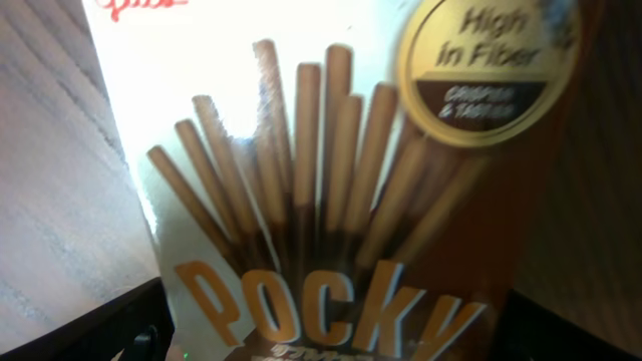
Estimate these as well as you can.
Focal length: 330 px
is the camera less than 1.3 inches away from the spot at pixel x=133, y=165 no
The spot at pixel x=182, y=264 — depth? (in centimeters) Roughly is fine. approximately 7 centimeters
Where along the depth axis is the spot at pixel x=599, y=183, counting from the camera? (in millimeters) approximately 80 millimeters
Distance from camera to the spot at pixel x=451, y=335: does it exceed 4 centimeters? yes
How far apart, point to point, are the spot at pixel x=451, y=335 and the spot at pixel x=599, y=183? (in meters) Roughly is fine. approximately 0.05 meters
